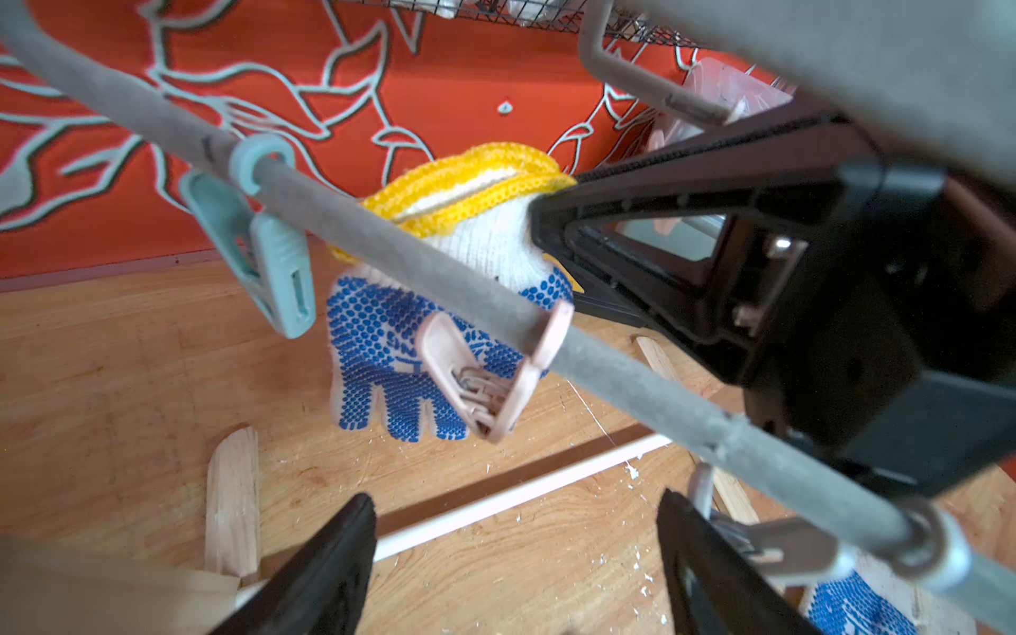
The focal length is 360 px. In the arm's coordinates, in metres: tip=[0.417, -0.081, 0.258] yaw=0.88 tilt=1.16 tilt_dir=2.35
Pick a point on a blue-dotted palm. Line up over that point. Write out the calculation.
Blue-dotted palm: at (380, 341)
Spot straight below the gripper: (442, 577)
Gap right in the picture ≈ -0.047 m
Gap up in the picture ≈ 0.054 m
Picture right, in the arm's axes = (cos(yaw), sin(yaw)) = (cos(0.88), sin(0.88)) = (0.637, 0.771)
Picture up, in the arm's axes = (-sin(yaw), cos(yaw)) = (-0.771, 0.637)
Move = gap right × picture right + gap up × picture up = -0.047 × (0.637, 0.771) + 0.054 × (-0.771, 0.637) = (-0.072, -0.002) m
New position = tip + move = (0.417, -0.081) + (-0.072, -0.002) = (0.345, -0.083) m
Length of the move = √((-0.072)² + (-0.002)²) = 0.072 m
Already lined up (within 0.02 m)? 0.072 ≥ 0.02, so no
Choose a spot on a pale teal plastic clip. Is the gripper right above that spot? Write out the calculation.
Pale teal plastic clip: at (264, 263)
Spot straight below the gripper: (442, 577)
Gap right in the picture ≈ -0.074 m
Gap up in the picture ≈ 0.048 m
Picture right, in the arm's axes = (cos(yaw), sin(yaw)) = (cos(0.88), sin(0.88)) = (0.637, 0.771)
Picture up, in the arm's axes = (-sin(yaw), cos(yaw)) = (-0.771, 0.637)
Move = gap right × picture right + gap up × picture up = -0.074 × (0.637, 0.771) + 0.048 × (-0.771, 0.637) = (-0.084, -0.026) m
New position = tip + move = (0.417, -0.081) + (-0.084, -0.026) = (0.333, -0.107) m
Length of the move = √((-0.084)² + (-0.026)²) = 0.088 m
Lined up (within 0.02 m)? 0.088 ≥ 0.02, so no
